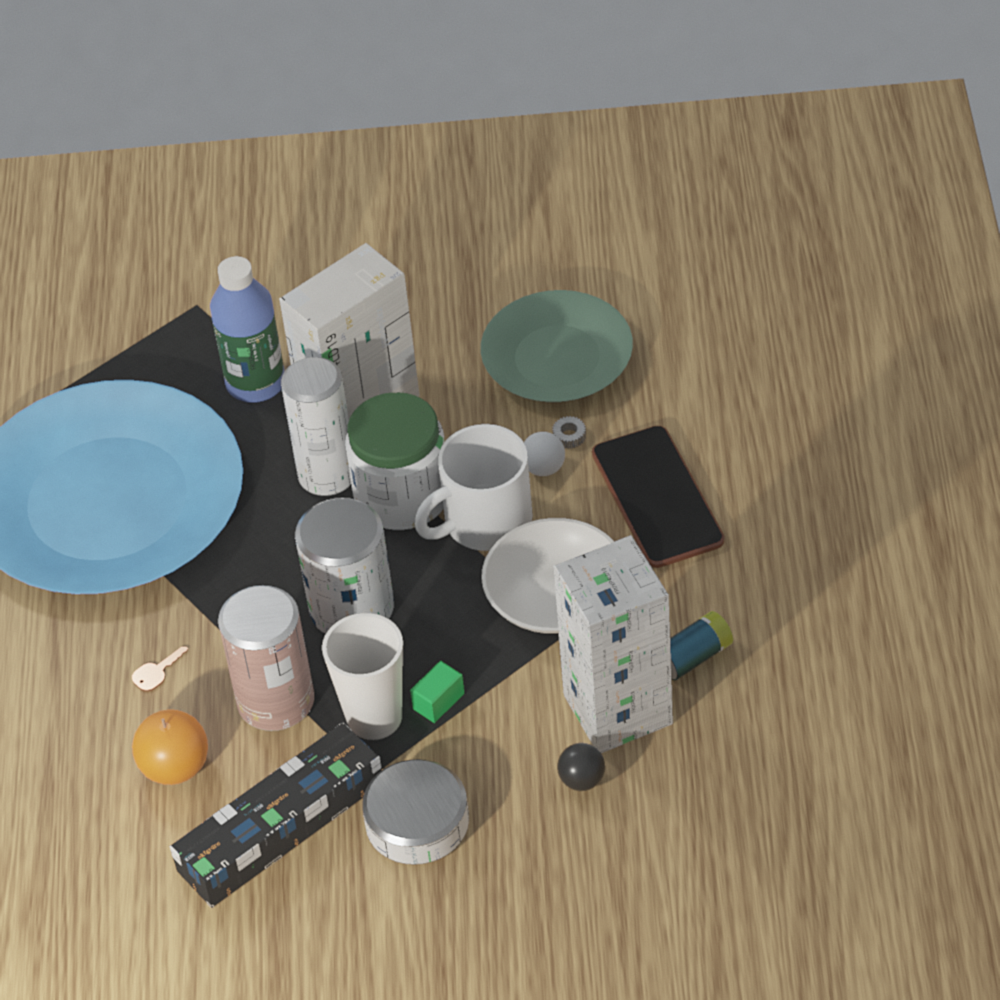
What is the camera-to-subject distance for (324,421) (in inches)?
100.00

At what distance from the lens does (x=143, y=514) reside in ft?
8.58

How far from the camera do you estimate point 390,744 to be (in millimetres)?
2439

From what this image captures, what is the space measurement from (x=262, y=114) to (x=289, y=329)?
162.8 centimetres

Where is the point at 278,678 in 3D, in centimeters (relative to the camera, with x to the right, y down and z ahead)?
(-18.3, 14.7, 239.8)

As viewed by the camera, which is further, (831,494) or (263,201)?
(263,201)

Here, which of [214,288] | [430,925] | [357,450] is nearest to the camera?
[430,925]

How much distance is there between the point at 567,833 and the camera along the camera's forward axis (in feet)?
7.78

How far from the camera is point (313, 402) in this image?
8.264 feet

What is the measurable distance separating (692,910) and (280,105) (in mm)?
2099

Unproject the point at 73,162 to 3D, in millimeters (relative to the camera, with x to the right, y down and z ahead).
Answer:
(-430, -340, 2925)

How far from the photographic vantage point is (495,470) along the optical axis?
259.7 cm

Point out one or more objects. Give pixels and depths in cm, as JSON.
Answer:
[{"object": "ball", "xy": [581, 766], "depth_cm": 236.8}, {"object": "bottle", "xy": [246, 333], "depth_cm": 262.9}]

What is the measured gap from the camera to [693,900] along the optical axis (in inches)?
91.42

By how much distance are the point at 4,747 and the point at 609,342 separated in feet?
2.22

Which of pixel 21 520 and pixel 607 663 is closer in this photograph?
pixel 607 663

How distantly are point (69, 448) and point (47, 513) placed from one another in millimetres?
78

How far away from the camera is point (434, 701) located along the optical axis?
242.9cm
